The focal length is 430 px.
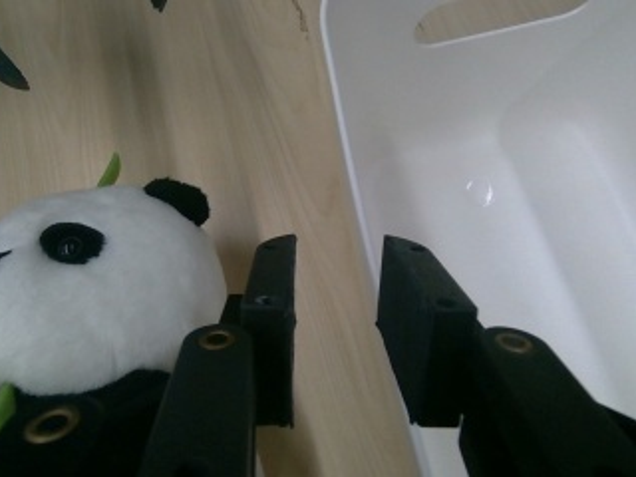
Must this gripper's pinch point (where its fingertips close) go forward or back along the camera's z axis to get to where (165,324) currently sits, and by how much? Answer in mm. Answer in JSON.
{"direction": "forward", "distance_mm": 65}

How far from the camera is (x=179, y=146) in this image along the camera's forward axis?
0.304 meters

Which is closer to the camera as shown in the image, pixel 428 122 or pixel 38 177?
pixel 428 122

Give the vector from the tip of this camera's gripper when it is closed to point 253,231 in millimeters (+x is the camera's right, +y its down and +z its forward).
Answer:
(-46, -11, 169)

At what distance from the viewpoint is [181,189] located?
221 mm

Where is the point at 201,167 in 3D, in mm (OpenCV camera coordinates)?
(-81, -49, 298)

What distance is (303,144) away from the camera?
0.298 m

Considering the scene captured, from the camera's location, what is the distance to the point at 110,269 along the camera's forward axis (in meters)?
0.175

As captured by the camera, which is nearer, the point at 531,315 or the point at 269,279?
the point at 269,279

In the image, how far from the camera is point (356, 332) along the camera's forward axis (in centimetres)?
25.9

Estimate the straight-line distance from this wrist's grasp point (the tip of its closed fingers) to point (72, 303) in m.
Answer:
0.113

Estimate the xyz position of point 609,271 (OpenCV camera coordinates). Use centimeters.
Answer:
(16.9, 1.9, 25.8)

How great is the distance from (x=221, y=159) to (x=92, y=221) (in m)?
0.124

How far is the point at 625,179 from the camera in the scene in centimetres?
26.4

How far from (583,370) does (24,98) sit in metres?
0.426

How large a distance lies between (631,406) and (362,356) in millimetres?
144

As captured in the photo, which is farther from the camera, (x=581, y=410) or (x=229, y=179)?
(x=229, y=179)

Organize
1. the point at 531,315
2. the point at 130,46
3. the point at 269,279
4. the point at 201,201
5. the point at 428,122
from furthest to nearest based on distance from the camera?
the point at 130,46
the point at 428,122
the point at 531,315
the point at 201,201
the point at 269,279

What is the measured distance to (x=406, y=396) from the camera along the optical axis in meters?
0.083

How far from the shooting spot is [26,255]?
17.1 cm

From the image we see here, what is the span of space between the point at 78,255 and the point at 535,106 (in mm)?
274

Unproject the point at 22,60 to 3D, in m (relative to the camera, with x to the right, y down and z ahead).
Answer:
(-0.239, -0.144, 0.335)

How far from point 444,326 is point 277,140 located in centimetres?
24.7

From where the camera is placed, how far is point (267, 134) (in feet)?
0.990

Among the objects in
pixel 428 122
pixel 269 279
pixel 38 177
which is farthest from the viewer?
pixel 38 177

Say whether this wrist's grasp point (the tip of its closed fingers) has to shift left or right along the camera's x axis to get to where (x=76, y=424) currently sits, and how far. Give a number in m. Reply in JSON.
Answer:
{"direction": "left", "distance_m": 0.034}

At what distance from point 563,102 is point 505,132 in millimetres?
36
